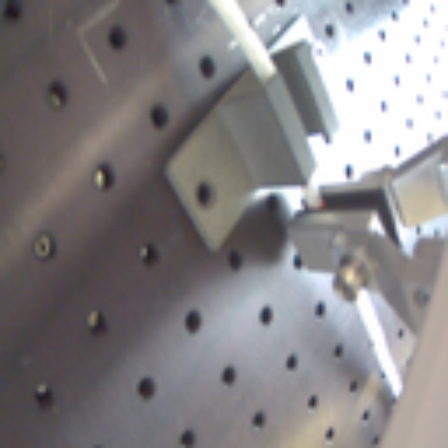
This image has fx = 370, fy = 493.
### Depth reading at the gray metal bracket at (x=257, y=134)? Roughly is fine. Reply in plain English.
The distance from the camera to the gray metal bracket at (x=257, y=134) comes out to 124 mm.

